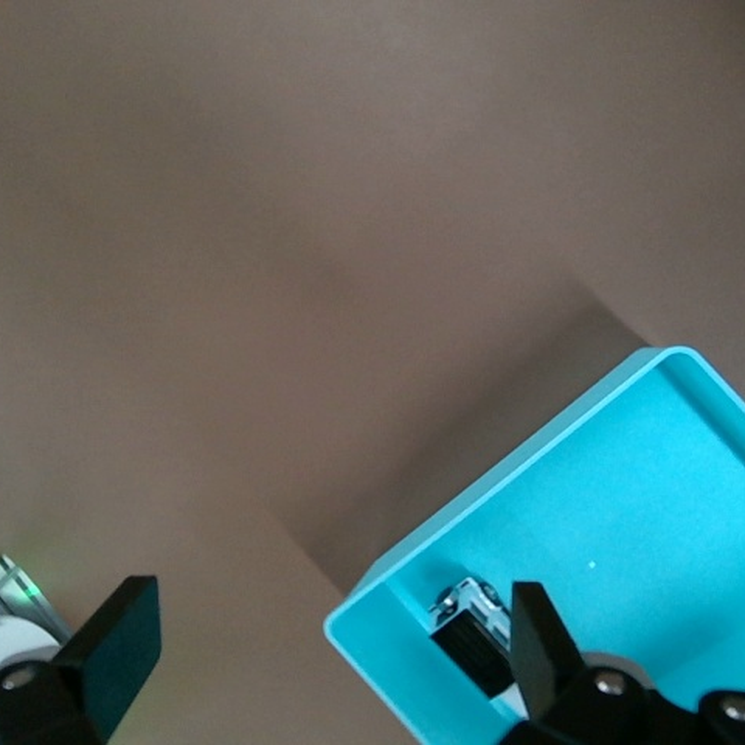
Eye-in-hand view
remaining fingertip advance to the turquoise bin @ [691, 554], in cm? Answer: 29 centimetres
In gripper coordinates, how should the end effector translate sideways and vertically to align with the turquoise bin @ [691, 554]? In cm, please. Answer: right 26 centimetres, then down 11 centimetres
